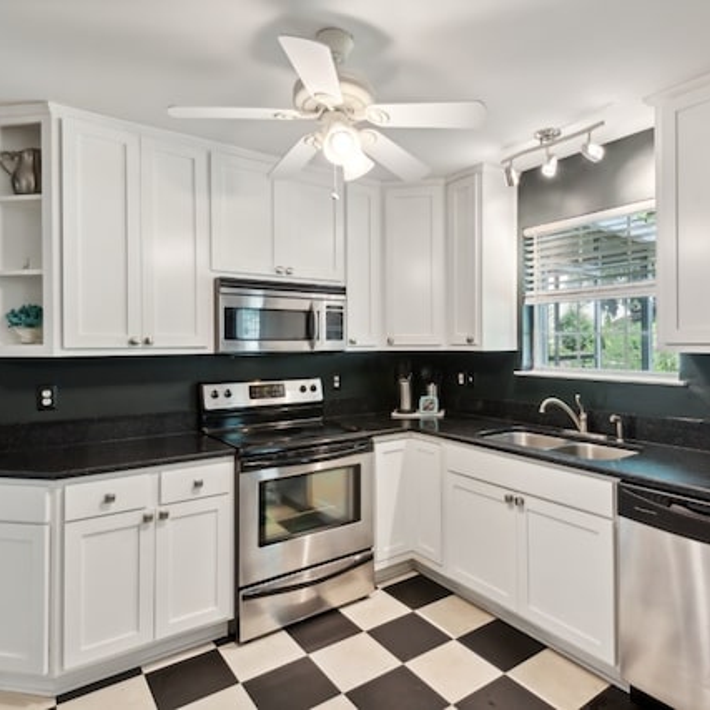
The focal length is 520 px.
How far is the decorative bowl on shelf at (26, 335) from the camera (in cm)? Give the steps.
Opposite edges: (10, 333), (42, 334)
Actual size: about 14.9 cm
Size in the image = sqrt((42 - 10)^2 + (334 - 333)^2) = 32 px
Distance = focal length * actual size / size in the image = 520 * 14.9 / 32 = 242.1 cm
